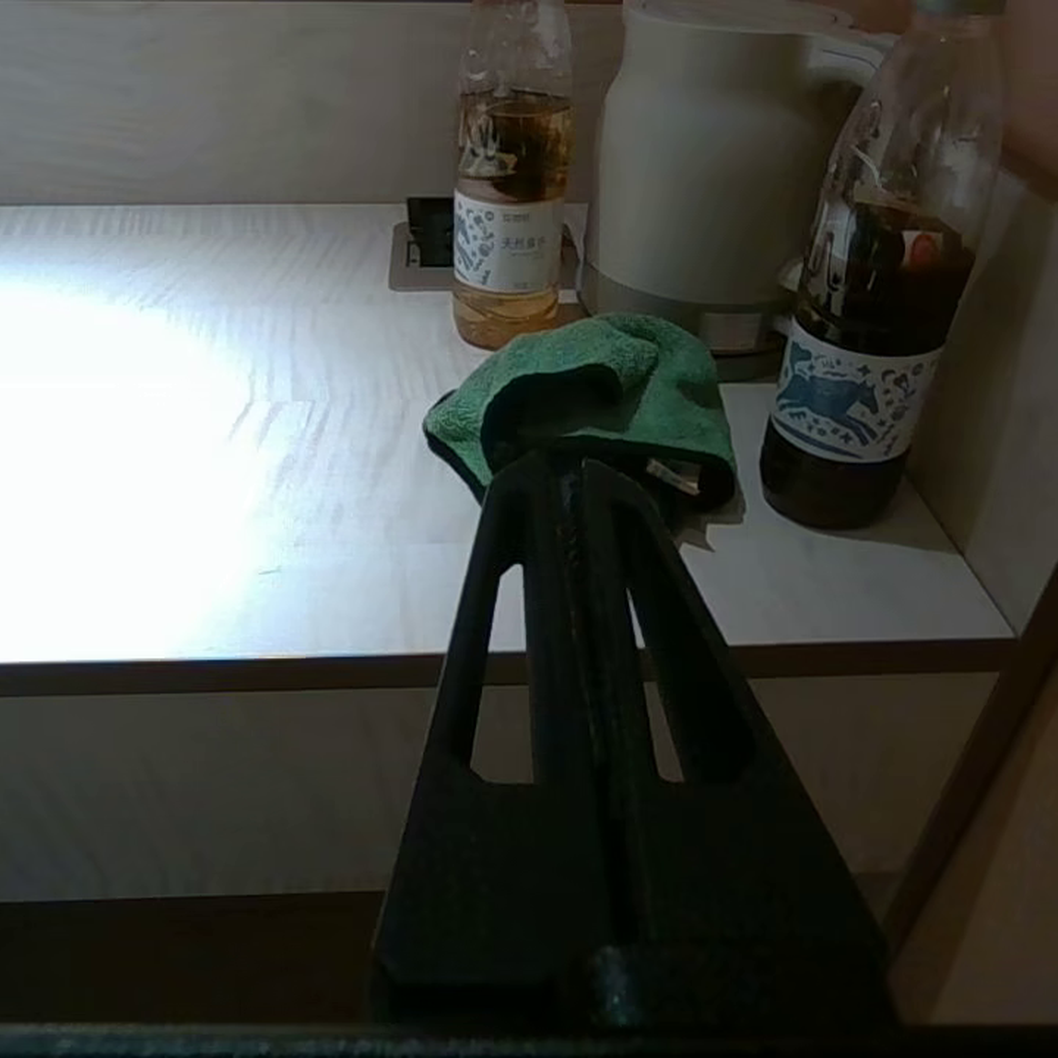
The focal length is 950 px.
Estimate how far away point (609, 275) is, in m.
0.542
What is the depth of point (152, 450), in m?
0.482
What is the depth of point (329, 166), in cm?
74.1
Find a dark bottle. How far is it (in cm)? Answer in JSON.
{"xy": [922, 137], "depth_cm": 34.5}
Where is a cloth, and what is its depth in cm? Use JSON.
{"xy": [594, 387], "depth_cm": 43.1}
